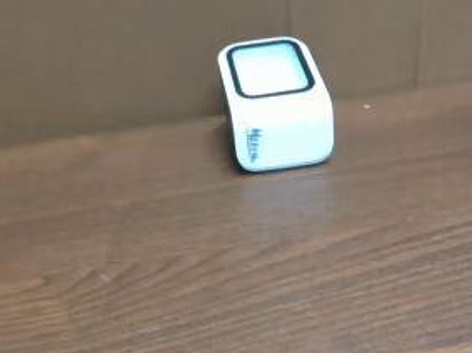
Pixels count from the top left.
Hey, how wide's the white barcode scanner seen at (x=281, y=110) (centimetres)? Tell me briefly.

Roughly 8.8 cm.

